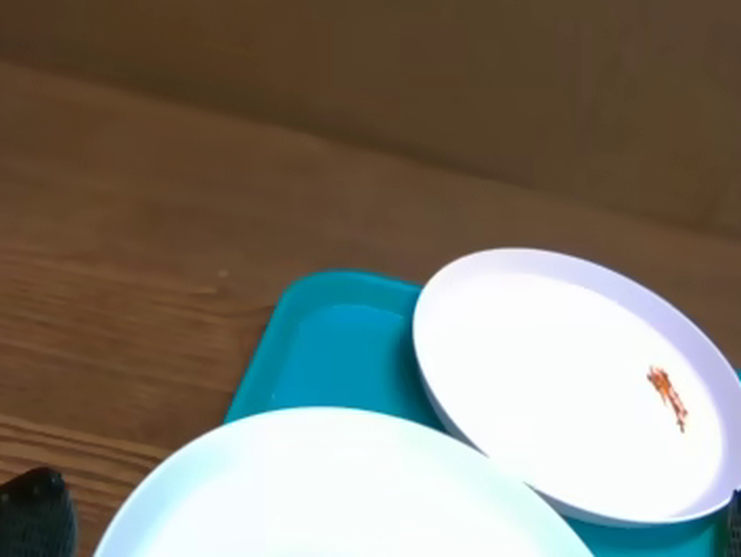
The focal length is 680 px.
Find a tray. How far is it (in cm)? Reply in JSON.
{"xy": [331, 359], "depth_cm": 35.2}
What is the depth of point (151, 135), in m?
0.523
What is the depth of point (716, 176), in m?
0.606
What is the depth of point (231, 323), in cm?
36.1
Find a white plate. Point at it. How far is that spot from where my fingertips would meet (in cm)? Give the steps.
Where the fingertips would meet: at (397, 506), depth ≈ 9.5 cm
White plate: at (327, 526), depth ≈ 25.9 cm
Forward = object depth − fingertip depth = 25.9 − 9.5 = 16.4 cm
Right of the fingertips ≈ -2.8 cm
Down from the fingertips ≈ 6.6 cm
Straight-line distance = √(forward² + right² + down²) = √(16.4² + (-2.8)² + 6.6²) = 17.9 cm
